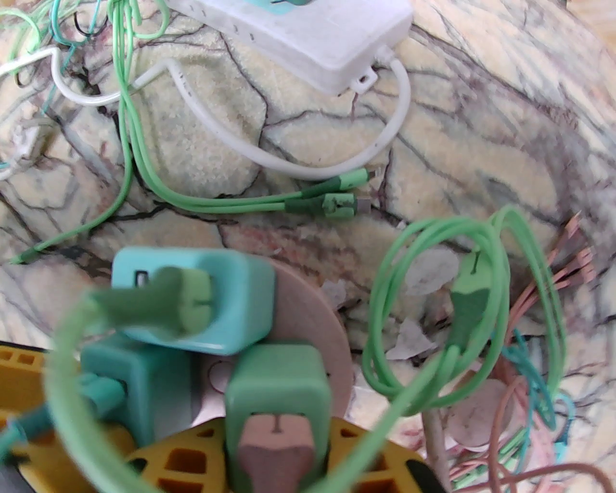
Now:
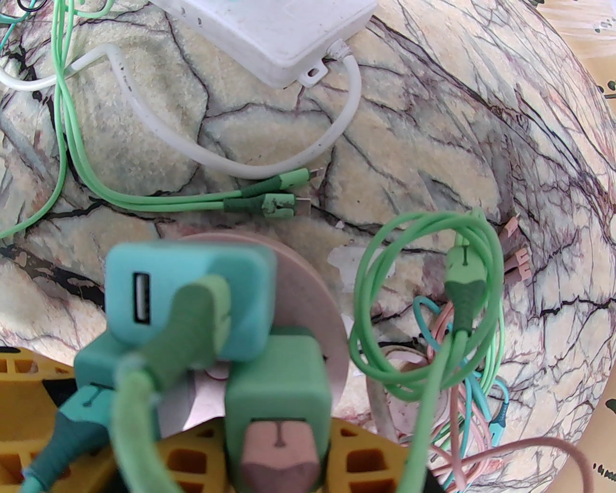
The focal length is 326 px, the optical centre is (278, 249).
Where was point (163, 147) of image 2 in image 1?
[225, 153]
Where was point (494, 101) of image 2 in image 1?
[540, 100]
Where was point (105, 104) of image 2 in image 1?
[169, 116]
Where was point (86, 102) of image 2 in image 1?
[151, 114]
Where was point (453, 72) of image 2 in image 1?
[498, 74]
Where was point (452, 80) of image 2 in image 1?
[497, 81]
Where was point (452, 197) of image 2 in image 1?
[510, 196]
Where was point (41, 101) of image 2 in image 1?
[107, 115]
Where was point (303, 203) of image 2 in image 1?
[363, 203]
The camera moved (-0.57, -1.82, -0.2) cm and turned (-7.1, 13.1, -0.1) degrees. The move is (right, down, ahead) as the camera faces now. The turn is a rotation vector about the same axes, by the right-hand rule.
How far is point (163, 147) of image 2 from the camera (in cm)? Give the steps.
Same point in image 1: (225, 153)
Lens distortion: too large to triangulate
Depth by eye ≈ 14.3 cm
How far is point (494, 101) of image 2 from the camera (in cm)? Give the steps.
Same point in image 1: (540, 100)
Lens distortion: too large to triangulate
Depth by eye ≈ 16.7 cm
